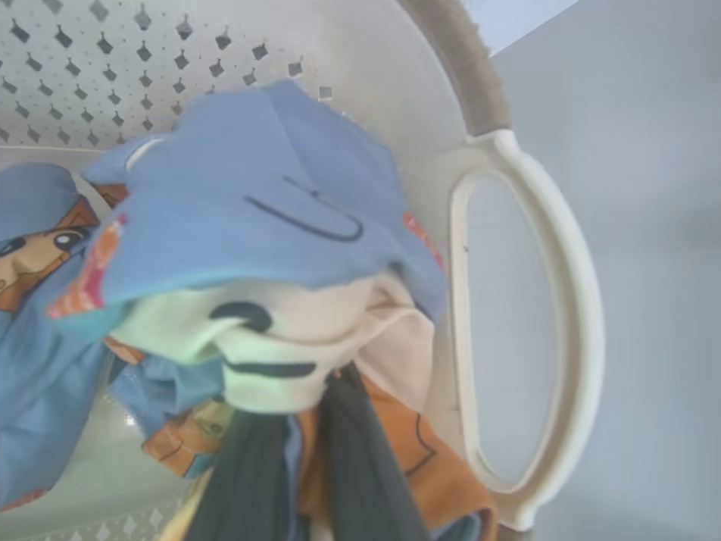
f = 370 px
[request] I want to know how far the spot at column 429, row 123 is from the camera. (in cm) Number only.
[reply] 11.6
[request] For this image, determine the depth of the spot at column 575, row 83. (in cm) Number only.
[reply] 39.3
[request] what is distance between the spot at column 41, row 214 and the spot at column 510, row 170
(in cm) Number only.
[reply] 16.7
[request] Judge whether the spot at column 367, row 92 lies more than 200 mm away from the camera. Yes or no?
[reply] no
